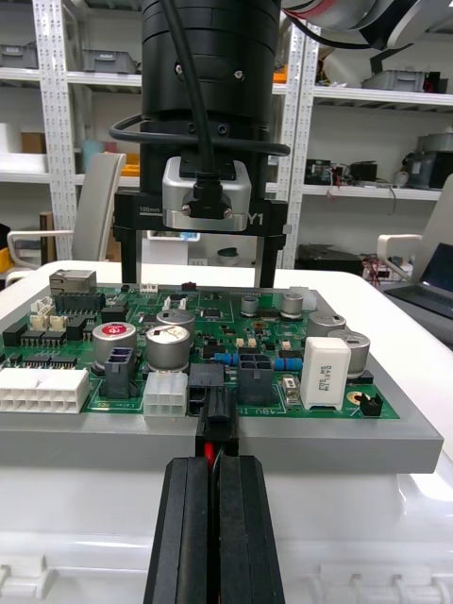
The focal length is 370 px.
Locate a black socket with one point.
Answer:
[206, 377]

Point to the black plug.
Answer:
(217, 430)

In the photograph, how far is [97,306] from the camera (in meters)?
0.216

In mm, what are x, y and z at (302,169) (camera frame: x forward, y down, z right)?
(2529, -900, 541)

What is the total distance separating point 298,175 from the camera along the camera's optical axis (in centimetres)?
253.9

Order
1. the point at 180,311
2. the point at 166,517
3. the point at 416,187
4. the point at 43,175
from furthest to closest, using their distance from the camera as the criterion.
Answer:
the point at 416,187 > the point at 43,175 > the point at 180,311 > the point at 166,517

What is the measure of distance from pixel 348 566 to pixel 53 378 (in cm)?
12.8

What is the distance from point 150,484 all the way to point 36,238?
2.868 meters

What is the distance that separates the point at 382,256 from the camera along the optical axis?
1.655m

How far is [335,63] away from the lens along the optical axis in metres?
2.694

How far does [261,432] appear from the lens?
12.2 centimetres

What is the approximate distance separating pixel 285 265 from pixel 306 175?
71.4cm

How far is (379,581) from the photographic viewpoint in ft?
0.443

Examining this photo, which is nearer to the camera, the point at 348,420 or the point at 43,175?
the point at 348,420

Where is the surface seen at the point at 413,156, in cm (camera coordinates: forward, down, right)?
(285.6, -112.6, 148.2)

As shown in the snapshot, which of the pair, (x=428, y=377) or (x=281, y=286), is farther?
(x=281, y=286)

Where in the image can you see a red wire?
(209, 453)

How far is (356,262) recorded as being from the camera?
2.887 meters

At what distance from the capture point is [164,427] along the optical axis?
0.125m

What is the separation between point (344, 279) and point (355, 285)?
0.163ft
